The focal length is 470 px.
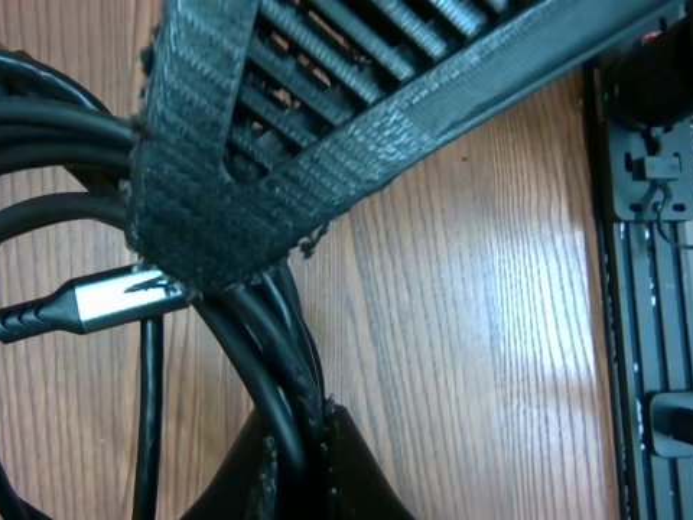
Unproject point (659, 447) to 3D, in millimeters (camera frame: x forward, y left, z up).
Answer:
(356, -226, -136)

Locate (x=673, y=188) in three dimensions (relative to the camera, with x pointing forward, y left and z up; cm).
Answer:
(37.5, -24.8, 5.5)

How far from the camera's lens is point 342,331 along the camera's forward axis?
35.4cm

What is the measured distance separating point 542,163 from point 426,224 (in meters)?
0.111

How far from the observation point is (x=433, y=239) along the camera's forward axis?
0.373m

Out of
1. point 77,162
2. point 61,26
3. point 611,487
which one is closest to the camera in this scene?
point 77,162

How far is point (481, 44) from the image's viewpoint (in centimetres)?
5.7

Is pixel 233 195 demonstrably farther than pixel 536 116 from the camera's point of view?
No

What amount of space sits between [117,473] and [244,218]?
0.333 metres

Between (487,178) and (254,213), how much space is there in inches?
13.79

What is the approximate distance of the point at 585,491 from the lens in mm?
372

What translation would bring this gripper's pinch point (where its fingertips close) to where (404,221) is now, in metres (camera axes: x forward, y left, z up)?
(0.276, -0.053, 0.064)

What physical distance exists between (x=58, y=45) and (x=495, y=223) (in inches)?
14.43

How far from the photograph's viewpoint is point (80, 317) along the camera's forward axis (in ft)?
0.251

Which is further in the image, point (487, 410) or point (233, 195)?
point (487, 410)

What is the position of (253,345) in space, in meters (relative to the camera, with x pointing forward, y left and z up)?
(0.078, 0.016, -0.014)

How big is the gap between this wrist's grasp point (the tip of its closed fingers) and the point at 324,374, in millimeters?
258

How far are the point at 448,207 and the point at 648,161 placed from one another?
0.493 ft

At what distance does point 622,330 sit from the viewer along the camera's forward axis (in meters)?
0.370

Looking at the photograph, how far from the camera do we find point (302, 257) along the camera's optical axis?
347 millimetres

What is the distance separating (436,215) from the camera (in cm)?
37.5

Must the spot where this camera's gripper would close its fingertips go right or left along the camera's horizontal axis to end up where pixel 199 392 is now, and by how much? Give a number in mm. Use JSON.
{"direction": "left", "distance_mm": 98}

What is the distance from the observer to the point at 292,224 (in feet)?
0.212

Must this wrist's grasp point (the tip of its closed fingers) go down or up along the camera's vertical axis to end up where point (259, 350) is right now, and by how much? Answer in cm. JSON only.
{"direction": "up", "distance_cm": 1.9}

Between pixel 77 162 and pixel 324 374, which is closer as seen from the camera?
pixel 77 162

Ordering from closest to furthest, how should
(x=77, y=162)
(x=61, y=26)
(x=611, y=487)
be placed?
(x=77, y=162) < (x=61, y=26) < (x=611, y=487)
